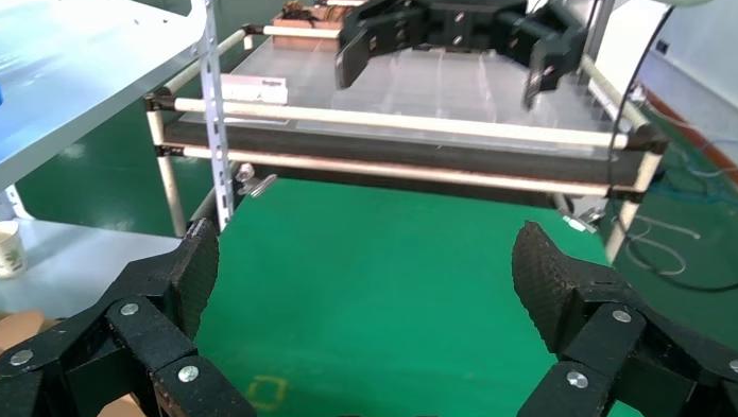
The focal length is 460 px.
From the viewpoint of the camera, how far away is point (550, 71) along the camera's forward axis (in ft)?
0.887

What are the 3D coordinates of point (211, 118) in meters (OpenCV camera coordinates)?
(-0.256, -0.147, 0.739)

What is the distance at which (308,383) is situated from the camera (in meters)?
0.529

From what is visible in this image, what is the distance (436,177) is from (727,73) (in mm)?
2418

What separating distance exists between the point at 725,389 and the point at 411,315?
548 millimetres

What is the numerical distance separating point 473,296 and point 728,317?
1.659m

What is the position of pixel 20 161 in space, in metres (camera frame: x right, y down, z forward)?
(-0.280, -0.037, 0.353)

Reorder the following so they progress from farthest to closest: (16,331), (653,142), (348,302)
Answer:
(653,142) > (348,302) > (16,331)

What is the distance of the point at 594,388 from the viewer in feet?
0.275

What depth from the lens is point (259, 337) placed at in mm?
579

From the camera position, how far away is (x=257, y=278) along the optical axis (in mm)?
664

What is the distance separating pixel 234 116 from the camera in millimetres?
1159

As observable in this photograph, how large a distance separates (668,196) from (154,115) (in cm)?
246.5

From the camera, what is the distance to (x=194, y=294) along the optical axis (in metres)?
0.127

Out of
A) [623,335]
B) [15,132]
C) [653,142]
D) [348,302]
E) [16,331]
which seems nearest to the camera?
[623,335]

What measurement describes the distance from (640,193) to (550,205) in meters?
0.180

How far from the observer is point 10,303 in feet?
2.583

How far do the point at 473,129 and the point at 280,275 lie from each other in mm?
571

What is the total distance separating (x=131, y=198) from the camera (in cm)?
211.2

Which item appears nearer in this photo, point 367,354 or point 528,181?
point 367,354

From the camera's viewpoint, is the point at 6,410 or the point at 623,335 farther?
the point at 623,335

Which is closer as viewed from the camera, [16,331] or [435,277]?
[16,331]

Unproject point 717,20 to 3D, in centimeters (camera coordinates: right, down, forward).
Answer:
(194.5, -105.2, 268.4)
